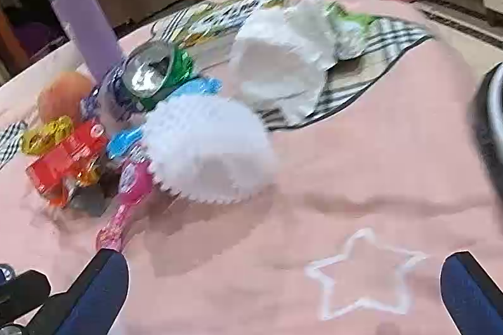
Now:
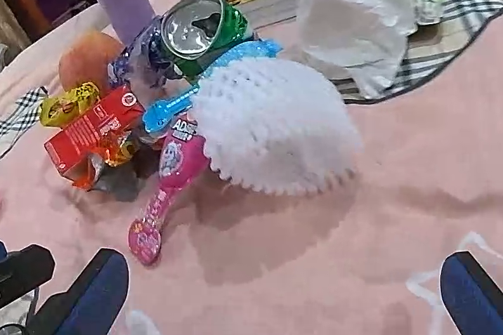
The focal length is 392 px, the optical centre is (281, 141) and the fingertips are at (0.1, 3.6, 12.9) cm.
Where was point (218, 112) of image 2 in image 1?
[160, 139]
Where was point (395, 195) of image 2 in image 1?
[303, 201]
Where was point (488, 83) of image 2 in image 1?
[394, 106]
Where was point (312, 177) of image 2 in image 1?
[236, 190]
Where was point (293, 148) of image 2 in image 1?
[220, 167]
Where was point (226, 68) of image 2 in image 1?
[167, 104]
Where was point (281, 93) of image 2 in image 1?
[210, 123]
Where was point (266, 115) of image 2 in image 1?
[197, 141]
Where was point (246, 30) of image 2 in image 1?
[193, 71]
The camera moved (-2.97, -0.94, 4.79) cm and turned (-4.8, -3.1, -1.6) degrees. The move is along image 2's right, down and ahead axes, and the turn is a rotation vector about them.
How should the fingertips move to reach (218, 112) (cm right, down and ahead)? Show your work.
In image 1: (160, 139)
Lens distortion: too large to triangulate
Depth by eye: about 17.8 cm
Right of the camera = (x - centre x) * depth / focal length = (218 - 281) * 17.8 / 392 = -2.9 cm
Down from the camera = (y - centre y) * depth / focal length = (112 - 141) * 17.8 / 392 = -1.3 cm
Offset = (right, down, depth) - fingertips = (-2.9, -1.3, 17.8) - (0.1, 3.6, 12.9) = (-3.0, -4.9, 4.9) cm
If I closed now, would that point be between the fingertips? no
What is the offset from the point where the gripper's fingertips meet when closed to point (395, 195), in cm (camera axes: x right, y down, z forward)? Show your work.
In image 1: (303, 201)
Lens distortion: small
Without the rotation = (303, 201) rotated by (4.8, 3.1, 1.6) degrees = (323, 169)
Disparity in x = 323 - 395 = -72 px
Pixels from centre = 323 - 281 = 42 px
Depth = (focal length * move right - pixels from centre * move ahead) / disparity = (392 * (-2.97) - 42 * 4.79) / (-72) = (-1164.24 - 201.18) / (-72) = -1365.42 / (-72) = 19.0 cm
Right of the camera: about 5.7 cm
Down from the camera: about 2.7 cm
Offset = (right, down, depth) - fingertips = (5.7, 2.7, 19.0) - (0.1, 3.6, 12.9) = (5.6, -0.9, 6.1) cm
If I closed now, would that point be between the fingertips? no
